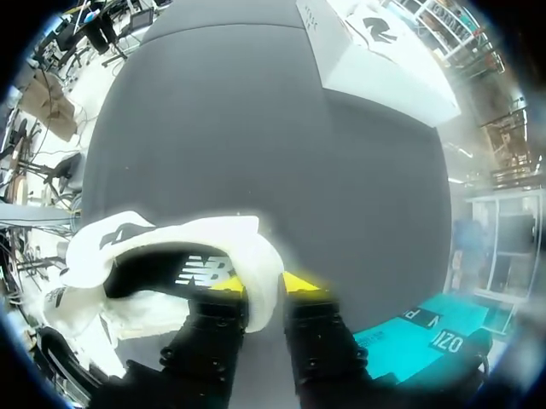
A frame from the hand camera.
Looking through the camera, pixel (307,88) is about 21.4 cm away.
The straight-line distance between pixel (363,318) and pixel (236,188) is 25.8 cm.
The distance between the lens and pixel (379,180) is 21.6 cm.
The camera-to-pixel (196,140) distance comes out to 19.6 cm.
